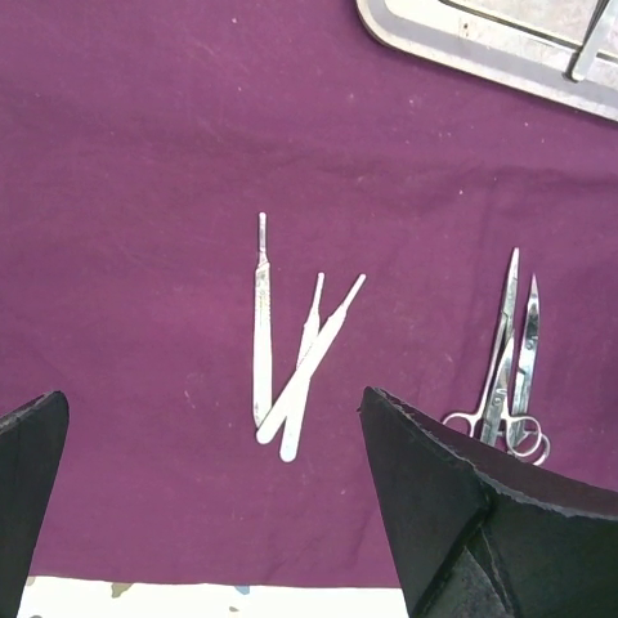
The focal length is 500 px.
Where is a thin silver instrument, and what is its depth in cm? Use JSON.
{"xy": [262, 379], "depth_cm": 31.7}
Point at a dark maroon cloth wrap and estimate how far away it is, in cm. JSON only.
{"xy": [138, 128], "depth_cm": 28.4}
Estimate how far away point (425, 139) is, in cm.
30.2
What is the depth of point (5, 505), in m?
0.107
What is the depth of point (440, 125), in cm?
30.1
